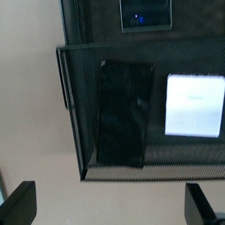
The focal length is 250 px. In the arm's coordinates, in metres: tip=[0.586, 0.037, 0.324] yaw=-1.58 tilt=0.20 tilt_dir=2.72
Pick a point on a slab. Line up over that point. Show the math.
Slab: pixel (123, 113)
Going straight down, the gripper lands at: (131, 98)
Error right in the picture: about -0.012 m
Error up in the picture: about -0.021 m
Picture right, in the arm's axes = (cos(yaw), sin(yaw)) = (cos(-1.58), sin(-1.58)) = (-0.009, -1.000)
Picture up, in the arm's axes = (-sin(yaw), cos(yaw)) = (1.000, -0.009)
Move = error right * picture right + error up * picture up = -0.012 * (-0.009, -1.000) + (-0.021) * (1.000, -0.009) = (-0.021, 0.012) m
Target = tip + move = (0.586, 0.037) + (-0.021, 0.012) = (0.565, 0.049) m
Length of the move = sqrt((-0.021)^2 + 0.012^2) = 0.024 m
Lined up already (within 0.02 m)? 0.024 >= 0.02, so no
